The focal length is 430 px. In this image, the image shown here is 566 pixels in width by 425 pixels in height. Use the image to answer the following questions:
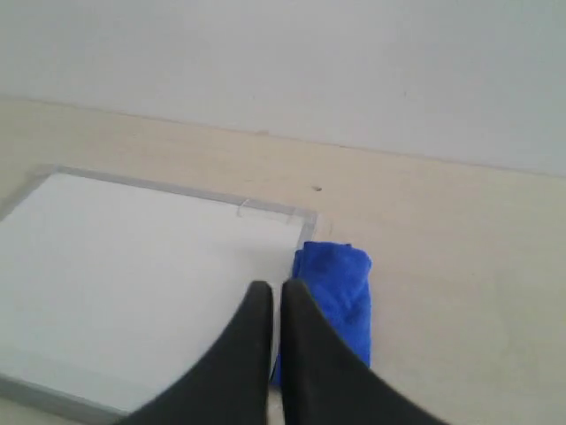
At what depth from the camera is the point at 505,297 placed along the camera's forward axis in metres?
0.467

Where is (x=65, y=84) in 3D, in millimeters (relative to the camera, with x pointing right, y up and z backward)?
(-380, 192, -771)

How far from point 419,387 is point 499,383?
0.236ft

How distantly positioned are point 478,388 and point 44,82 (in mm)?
803

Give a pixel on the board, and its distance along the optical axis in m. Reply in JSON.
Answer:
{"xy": [133, 274], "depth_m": 0.491}

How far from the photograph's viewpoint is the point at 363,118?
65.2 cm

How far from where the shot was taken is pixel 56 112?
0.788 m

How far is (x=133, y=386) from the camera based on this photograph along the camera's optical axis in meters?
0.389

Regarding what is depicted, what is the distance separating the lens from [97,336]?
0.430 metres

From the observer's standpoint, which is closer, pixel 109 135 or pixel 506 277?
pixel 506 277

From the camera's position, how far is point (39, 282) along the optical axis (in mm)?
482

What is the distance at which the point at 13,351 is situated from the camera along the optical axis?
41.6 cm

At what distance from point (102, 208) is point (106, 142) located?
16.8cm

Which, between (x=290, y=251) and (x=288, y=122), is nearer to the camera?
(x=290, y=251)

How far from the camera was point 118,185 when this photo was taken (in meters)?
0.618

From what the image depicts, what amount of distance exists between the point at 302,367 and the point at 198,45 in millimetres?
635

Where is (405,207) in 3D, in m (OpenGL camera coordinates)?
(0.164, -0.018, -0.581)

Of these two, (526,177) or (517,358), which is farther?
(526,177)

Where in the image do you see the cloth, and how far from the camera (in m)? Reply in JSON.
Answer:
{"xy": [341, 292], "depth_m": 0.432}
